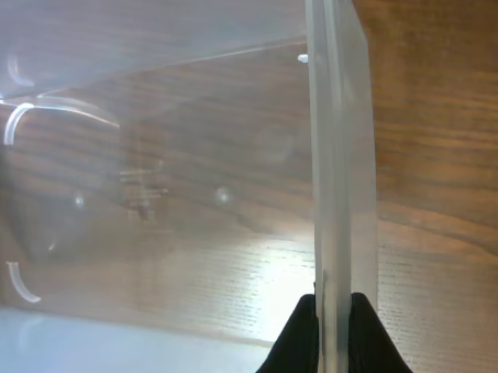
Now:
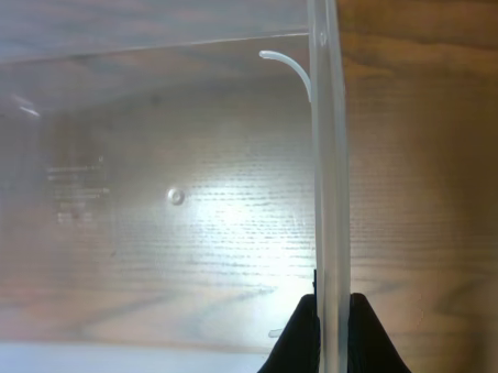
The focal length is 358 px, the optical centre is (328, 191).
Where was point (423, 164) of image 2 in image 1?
out of view
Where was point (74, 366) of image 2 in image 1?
out of view
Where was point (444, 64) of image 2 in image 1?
out of view
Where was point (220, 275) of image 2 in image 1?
out of view
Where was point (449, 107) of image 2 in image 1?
out of view
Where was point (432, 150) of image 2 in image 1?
out of view
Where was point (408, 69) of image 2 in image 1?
out of view
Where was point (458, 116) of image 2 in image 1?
out of view
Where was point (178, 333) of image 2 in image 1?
out of view
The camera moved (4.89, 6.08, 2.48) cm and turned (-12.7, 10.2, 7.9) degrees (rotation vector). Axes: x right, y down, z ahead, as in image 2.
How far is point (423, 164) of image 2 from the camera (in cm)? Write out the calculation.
Match in image 1: out of view, so can't triangulate
Estimated depth ≈ 27.8 cm
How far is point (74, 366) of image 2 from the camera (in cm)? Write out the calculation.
Match in image 1: out of view, so can't triangulate
Estimated depth ≈ 31.5 cm
